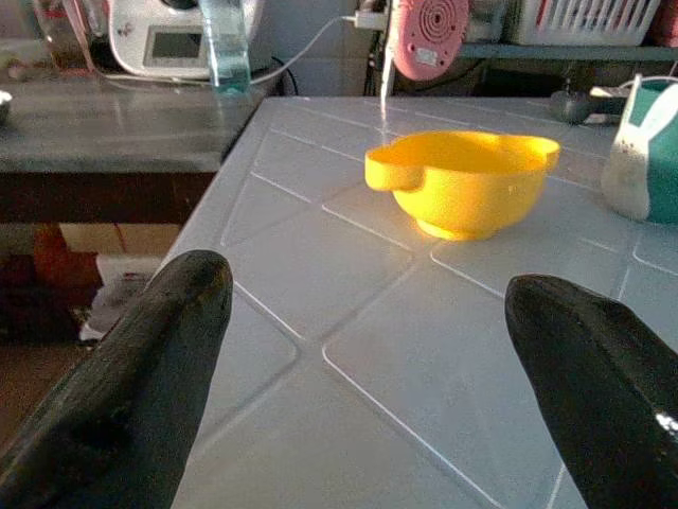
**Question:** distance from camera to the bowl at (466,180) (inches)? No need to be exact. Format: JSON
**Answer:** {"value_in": 10}

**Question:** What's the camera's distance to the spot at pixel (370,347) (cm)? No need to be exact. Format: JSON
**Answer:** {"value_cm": 20}

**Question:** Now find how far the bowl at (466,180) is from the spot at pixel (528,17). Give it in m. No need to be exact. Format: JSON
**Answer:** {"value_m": 0.59}

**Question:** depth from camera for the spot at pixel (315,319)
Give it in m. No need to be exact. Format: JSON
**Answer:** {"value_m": 0.22}

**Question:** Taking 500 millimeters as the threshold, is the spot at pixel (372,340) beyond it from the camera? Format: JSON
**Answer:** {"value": false}

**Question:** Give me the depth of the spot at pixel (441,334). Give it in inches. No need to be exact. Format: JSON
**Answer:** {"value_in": 8}

